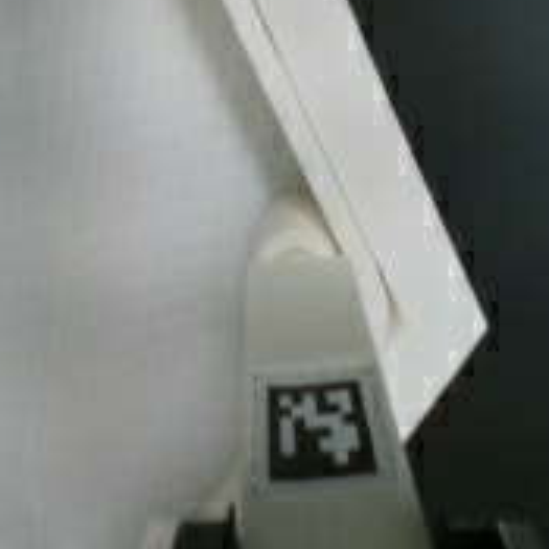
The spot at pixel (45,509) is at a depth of 20.5 centimetres.
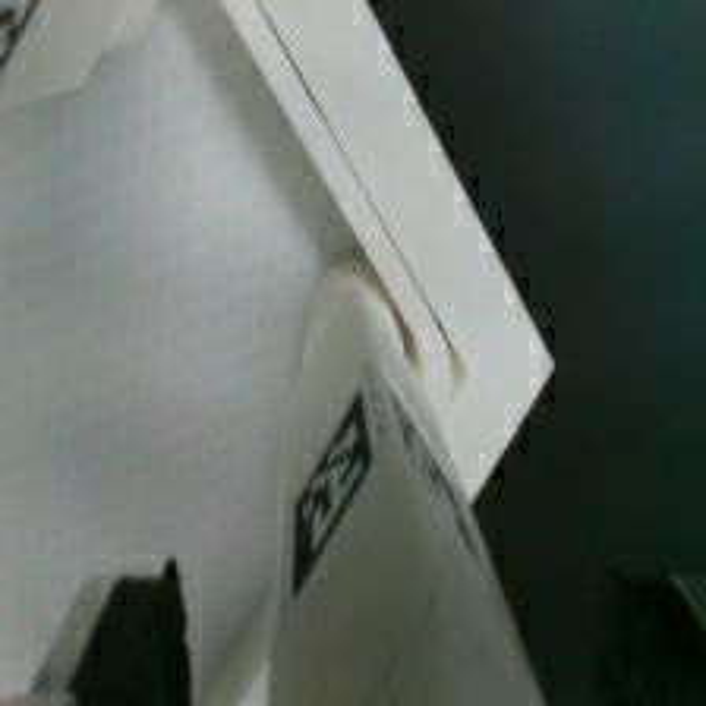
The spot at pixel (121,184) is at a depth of 16.4 centimetres.
